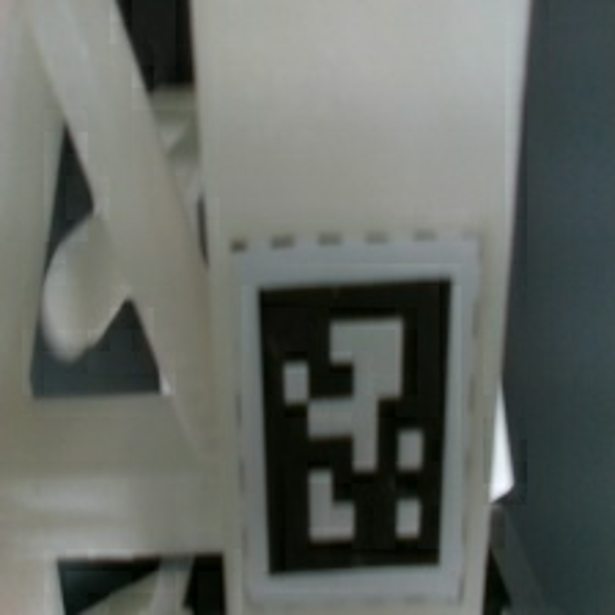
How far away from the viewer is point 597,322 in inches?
8.80

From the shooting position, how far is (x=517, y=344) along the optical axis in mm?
225

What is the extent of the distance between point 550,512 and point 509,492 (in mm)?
26

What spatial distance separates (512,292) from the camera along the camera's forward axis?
0.219m

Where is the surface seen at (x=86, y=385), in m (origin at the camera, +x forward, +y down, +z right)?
(0.224, 0.024, -0.116)

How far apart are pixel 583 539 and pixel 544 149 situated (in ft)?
0.433

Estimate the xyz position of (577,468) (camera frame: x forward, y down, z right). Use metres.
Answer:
(0.239, 0.051, 0.146)

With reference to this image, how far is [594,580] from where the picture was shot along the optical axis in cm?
25.4

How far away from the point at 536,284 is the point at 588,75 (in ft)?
0.193

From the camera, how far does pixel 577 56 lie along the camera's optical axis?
0.200 m

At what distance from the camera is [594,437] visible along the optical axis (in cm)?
23.6

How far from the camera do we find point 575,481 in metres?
0.241

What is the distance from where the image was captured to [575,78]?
202 millimetres

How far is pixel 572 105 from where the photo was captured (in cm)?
20.4

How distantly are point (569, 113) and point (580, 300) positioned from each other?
5.4cm

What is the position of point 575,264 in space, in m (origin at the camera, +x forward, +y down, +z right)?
(0.218, -0.011, 0.132)
